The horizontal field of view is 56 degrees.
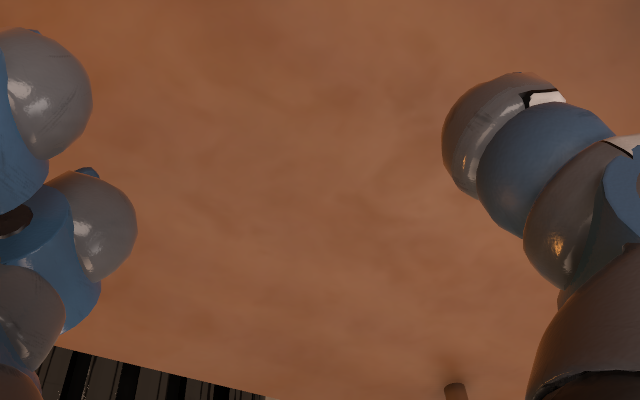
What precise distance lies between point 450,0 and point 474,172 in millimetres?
99

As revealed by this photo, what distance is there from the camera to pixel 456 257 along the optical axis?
0.263 m

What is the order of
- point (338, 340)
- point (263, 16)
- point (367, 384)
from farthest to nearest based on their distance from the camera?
1. point (367, 384)
2. point (338, 340)
3. point (263, 16)

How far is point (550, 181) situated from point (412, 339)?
0.740 feet

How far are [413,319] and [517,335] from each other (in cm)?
5.8

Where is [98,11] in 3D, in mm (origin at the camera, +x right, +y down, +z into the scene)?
(-67, -57, 179)

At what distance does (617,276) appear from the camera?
2.76 inches

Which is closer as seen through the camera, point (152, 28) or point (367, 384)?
point (152, 28)

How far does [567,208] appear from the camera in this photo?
85mm

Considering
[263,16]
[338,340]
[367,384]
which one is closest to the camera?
[263,16]

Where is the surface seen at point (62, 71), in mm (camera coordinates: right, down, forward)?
(-40, -20, 92)

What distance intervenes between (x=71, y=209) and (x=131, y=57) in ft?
0.313

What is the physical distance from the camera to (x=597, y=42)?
0.646 ft

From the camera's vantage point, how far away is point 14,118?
8.9 centimetres

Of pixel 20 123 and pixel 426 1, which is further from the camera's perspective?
pixel 426 1

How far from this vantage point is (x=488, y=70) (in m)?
0.201

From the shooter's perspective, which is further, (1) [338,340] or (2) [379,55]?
(1) [338,340]

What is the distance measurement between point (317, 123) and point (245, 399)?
1.446 feet

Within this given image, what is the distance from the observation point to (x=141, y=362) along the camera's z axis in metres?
0.300

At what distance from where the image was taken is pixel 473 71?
20.1 cm

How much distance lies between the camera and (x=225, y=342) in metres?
0.293

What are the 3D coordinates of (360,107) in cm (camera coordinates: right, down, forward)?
(1.4, -3.2, 20.8)

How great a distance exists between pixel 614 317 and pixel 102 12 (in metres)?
0.166
